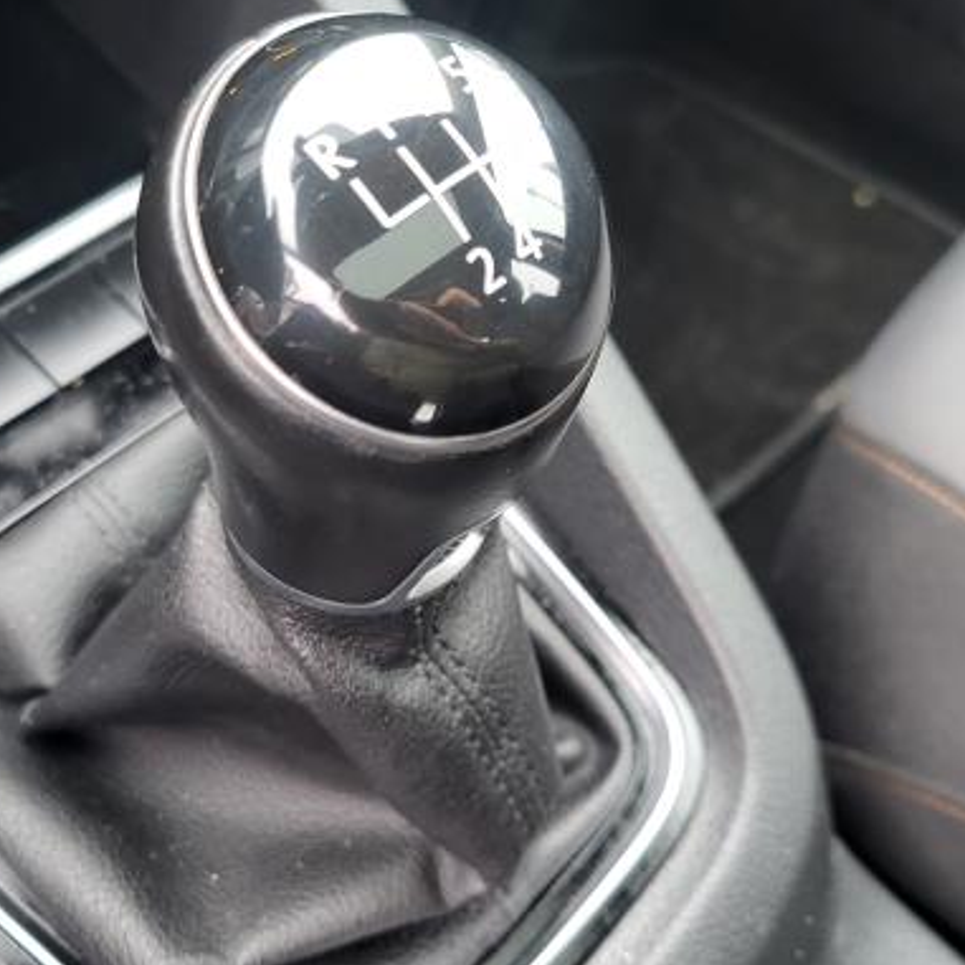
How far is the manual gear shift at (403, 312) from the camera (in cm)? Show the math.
Endpoints: (365, 15), (365, 609)
Physical size ~ 7.3 cm
Size in pixels = 609 - 15 = 594 px
Focal length ~ 1220 px
Distance = focal length * physical size / size in pixels = 1220 * 7.3 / 594 = 15.0 cm
